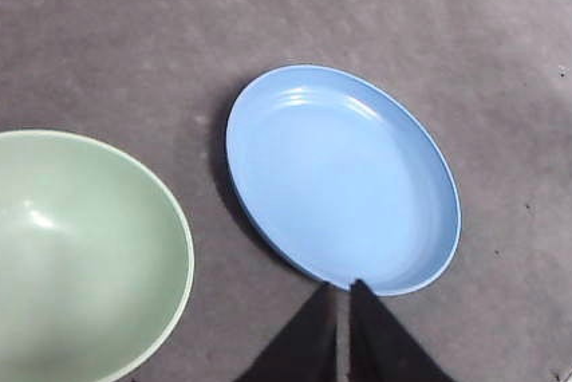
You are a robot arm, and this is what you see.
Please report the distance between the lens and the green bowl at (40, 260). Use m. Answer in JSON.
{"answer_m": 0.337}

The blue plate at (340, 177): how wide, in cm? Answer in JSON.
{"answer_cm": 19.7}

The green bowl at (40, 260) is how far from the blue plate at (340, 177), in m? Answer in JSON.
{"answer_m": 0.217}

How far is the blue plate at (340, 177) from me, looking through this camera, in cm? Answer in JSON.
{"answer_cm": 47.2}

